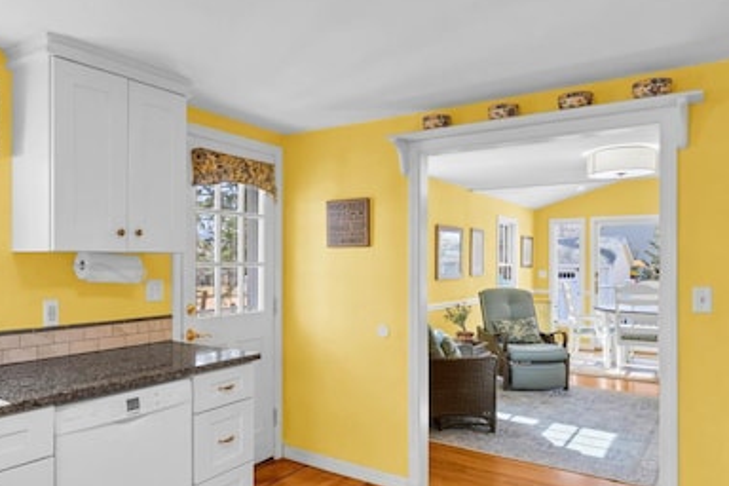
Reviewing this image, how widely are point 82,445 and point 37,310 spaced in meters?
0.78

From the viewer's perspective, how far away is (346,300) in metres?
3.72

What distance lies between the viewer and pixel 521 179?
6.72 m

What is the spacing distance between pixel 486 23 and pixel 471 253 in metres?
5.34

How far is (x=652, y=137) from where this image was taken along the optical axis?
4.65 m

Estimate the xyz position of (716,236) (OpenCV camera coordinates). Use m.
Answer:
(1.56, -0.03, 2.76)

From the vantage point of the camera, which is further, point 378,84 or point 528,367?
point 528,367

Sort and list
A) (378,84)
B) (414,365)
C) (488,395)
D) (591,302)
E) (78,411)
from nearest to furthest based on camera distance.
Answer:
1. (78,411)
2. (378,84)
3. (414,365)
4. (488,395)
5. (591,302)

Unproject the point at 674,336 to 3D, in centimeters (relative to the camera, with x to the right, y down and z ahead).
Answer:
(142, 44, 281)

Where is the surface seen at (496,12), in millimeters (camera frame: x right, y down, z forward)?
(469, -844, 2161)

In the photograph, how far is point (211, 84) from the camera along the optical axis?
284cm

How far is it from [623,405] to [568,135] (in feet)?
12.0

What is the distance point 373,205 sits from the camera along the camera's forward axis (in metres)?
3.64

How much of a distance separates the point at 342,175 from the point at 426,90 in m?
0.92

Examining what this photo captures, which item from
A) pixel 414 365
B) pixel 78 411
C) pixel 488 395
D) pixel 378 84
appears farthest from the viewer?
pixel 488 395

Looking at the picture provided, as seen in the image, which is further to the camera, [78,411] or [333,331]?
[333,331]

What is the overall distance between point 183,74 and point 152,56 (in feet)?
0.87

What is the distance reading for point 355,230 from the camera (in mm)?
3665

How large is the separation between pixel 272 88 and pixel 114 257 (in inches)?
46.7

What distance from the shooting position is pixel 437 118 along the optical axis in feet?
10.9

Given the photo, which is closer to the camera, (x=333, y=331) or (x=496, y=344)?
(x=333, y=331)

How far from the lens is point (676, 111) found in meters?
2.82

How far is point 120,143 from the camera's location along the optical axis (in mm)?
2428
